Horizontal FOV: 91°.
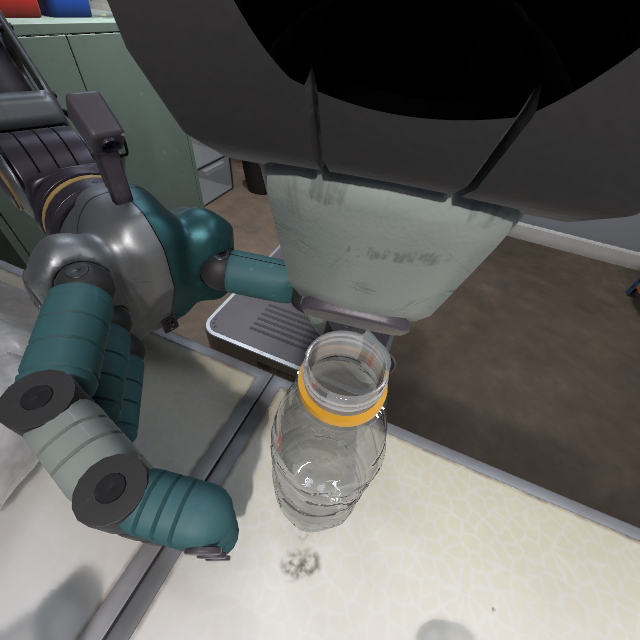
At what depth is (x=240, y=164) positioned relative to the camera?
2.443m

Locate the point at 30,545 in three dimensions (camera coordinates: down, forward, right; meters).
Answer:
(0.153, 0.212, -0.197)

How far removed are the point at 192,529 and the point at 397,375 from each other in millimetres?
1130

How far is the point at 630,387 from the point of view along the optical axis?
1.241 meters

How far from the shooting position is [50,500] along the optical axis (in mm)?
231

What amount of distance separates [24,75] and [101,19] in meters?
1.153

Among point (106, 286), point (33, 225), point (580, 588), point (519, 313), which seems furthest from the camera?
point (519, 313)

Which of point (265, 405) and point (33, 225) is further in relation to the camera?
point (33, 225)

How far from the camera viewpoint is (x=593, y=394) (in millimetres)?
1203

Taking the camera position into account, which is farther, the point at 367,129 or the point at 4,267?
the point at 4,267

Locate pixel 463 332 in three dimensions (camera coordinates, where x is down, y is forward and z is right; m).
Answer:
(0.055, 1.375, 0.632)

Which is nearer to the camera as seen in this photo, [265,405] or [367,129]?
[367,129]

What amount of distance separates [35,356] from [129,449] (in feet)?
0.213

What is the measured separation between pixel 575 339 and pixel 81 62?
215.9 centimetres

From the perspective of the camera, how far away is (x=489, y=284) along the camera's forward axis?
1635mm

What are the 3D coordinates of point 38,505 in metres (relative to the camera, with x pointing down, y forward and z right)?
(0.136, 0.228, -0.206)

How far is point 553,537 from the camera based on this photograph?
242mm

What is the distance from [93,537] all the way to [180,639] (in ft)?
0.294

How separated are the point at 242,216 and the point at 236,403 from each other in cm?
179.6

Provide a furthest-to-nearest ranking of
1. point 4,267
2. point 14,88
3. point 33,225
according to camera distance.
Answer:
point 33,225, point 4,267, point 14,88

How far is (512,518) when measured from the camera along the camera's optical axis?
24.9 centimetres

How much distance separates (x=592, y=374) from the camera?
127.1 cm

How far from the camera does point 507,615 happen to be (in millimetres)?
208
